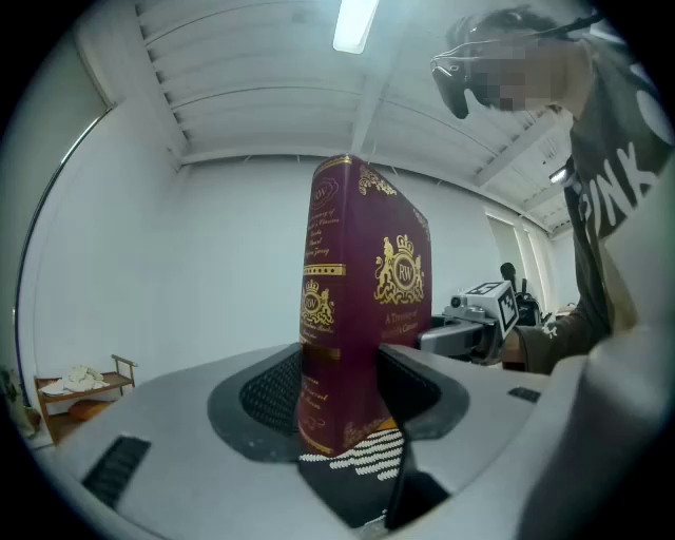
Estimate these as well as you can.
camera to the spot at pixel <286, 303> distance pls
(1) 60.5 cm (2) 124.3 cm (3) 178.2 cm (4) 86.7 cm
(2)
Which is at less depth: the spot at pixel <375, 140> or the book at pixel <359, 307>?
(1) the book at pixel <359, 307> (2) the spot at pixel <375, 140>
(1)
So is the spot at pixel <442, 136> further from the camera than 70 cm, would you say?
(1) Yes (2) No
(1)
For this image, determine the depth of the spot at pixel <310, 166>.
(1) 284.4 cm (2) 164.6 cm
(2)
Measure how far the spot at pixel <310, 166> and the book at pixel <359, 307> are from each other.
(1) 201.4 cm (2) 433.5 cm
(1)
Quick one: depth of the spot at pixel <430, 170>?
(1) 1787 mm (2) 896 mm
(1)
